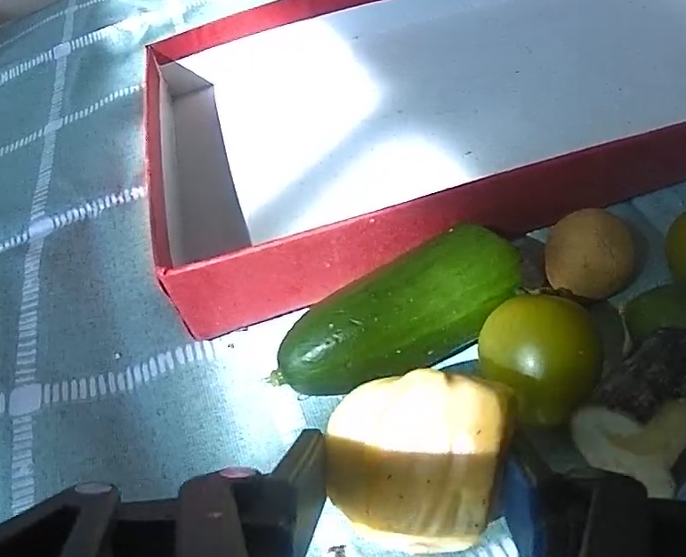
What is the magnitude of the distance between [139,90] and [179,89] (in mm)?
37

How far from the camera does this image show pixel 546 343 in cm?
16.3

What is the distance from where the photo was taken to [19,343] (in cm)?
23.4

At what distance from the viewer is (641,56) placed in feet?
0.969

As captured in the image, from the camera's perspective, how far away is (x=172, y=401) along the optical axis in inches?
8.18

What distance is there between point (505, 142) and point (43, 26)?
1.393ft

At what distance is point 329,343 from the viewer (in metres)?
0.182

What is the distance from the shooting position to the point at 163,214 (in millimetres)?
237

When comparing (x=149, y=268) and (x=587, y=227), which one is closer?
(x=587, y=227)

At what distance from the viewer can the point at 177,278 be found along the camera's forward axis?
199 mm

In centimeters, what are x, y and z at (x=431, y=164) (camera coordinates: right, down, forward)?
(3.5, -4.6, 26.3)

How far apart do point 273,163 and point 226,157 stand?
2.5cm

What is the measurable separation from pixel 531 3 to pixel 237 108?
176mm

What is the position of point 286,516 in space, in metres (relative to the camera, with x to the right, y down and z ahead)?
(-0.010, 0.037, 0.100)

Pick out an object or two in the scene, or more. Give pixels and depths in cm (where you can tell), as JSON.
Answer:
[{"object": "cucumber", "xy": [401, 302], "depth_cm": 18.3}, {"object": "red tray", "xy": [348, 270]}, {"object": "brown round fruit", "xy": [590, 253], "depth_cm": 19.2}, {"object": "green tomato", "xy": [541, 346], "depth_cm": 16.3}]

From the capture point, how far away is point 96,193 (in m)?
0.297

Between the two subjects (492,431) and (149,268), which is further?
(149,268)

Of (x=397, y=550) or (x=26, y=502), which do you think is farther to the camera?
(x=26, y=502)
